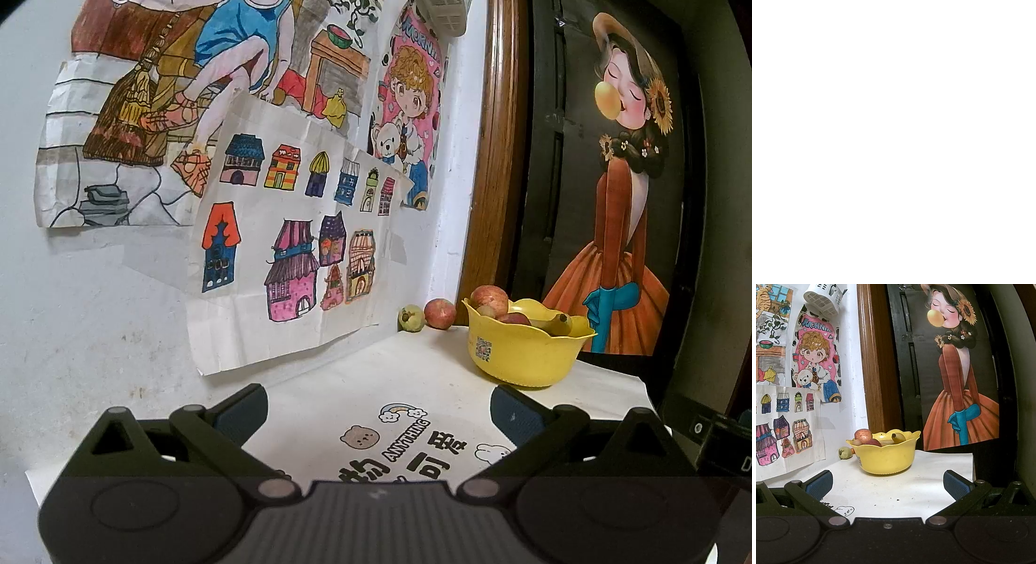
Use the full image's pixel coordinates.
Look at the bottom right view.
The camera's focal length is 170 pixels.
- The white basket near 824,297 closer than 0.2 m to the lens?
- nope
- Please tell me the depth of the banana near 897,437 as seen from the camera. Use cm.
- around 45.5 cm
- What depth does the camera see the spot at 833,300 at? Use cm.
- around 52.2 cm
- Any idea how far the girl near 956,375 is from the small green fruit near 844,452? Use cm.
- around 77.7 cm
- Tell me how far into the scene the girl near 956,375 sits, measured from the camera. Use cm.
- around 97.6 cm
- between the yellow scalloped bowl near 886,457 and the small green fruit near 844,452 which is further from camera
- the small green fruit
